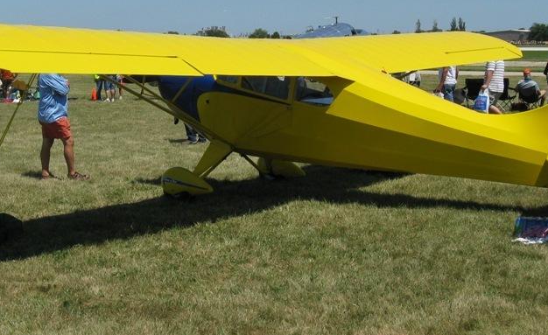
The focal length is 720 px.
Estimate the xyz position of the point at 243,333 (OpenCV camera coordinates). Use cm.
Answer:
(-18, 100, 444)

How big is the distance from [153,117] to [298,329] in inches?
492

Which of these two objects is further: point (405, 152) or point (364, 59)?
point (364, 59)

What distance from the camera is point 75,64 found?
214 inches

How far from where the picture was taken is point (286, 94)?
7.64 m

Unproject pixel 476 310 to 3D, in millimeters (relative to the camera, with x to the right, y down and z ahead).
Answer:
(1295, 915, 4693)

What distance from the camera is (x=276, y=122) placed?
25.3ft

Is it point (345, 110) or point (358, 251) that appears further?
point (345, 110)

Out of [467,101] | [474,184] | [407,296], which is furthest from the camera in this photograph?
[467,101]

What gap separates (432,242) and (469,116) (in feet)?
4.25

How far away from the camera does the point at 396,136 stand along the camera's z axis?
271 inches

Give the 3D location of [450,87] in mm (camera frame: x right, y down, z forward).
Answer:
(3477, -1572, 14253)

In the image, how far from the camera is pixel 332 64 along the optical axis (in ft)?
24.7

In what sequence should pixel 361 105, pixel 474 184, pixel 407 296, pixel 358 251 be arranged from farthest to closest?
1. pixel 474 184
2. pixel 361 105
3. pixel 358 251
4. pixel 407 296

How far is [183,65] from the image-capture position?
6.31 metres

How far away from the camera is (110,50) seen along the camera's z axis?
6.11 metres

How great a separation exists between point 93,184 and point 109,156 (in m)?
2.22

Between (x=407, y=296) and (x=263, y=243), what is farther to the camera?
(x=263, y=243)

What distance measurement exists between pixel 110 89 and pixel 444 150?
1697cm

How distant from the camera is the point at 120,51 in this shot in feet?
20.2

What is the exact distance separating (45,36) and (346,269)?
3.12 metres

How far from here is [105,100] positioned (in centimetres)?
2128

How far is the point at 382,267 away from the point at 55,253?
266cm
